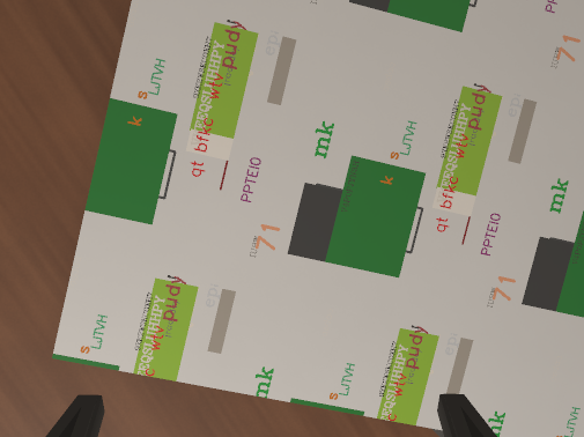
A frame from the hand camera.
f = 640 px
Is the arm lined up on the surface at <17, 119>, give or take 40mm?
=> No.
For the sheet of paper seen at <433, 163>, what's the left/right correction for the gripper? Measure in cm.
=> Estimate: 6.2cm to the right.
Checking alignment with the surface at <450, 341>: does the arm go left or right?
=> Right!
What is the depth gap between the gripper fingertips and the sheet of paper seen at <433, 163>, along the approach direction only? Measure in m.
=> 0.120m forward.
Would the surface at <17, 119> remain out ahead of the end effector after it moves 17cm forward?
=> No.
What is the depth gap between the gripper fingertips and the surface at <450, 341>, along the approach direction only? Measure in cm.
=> Roughly 9.3cm.
